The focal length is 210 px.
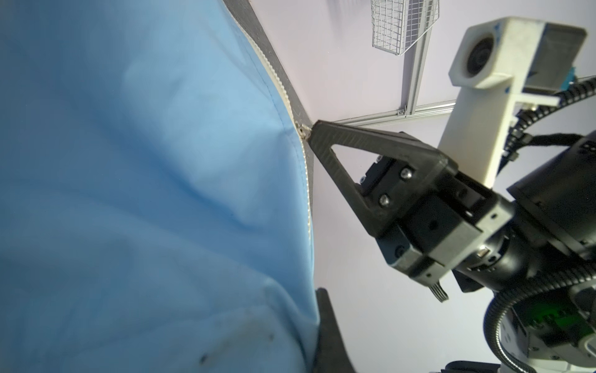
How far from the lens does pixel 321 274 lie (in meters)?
0.762

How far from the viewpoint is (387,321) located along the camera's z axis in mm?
681

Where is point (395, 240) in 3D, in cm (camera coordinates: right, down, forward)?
(6.3, 3.6, 14.1)

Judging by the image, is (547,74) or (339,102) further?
(339,102)

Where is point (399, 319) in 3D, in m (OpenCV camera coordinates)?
(0.314, 0.408, 0.673)

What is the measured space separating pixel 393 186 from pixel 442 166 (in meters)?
0.029

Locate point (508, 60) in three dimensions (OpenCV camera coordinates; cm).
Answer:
(11.3, -6.3, 11.4)

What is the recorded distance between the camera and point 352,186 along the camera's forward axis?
14.6 centimetres

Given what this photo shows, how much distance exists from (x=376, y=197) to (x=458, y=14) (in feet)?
1.979

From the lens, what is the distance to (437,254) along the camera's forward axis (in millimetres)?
126

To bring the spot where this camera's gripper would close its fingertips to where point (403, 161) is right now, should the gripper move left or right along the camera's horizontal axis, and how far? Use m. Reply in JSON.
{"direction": "right", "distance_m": 0.066}

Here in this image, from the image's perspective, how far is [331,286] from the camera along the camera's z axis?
0.745 metres

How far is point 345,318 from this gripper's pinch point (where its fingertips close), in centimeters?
74.0

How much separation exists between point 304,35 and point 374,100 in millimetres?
366

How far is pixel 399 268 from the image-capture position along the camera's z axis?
0.138 m

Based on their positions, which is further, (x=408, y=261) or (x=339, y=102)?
(x=339, y=102)

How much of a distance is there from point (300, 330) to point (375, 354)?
77.6 cm

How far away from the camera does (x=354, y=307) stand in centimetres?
71.5

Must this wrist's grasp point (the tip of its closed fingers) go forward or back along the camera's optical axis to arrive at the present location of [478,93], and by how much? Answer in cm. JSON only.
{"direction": "forward", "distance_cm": 4.3}

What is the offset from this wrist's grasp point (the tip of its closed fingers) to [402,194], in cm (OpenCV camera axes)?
(6.7, -4.4, 4.4)

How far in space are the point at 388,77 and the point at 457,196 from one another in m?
0.701

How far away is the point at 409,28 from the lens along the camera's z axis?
0.544 meters

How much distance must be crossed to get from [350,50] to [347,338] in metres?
0.852

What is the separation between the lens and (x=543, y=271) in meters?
0.161

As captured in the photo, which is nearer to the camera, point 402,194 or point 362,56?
point 402,194

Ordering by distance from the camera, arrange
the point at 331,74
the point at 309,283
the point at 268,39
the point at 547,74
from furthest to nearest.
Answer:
the point at 331,74 > the point at 268,39 > the point at 547,74 > the point at 309,283

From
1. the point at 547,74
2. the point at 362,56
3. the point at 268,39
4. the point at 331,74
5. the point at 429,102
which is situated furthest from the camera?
the point at 429,102
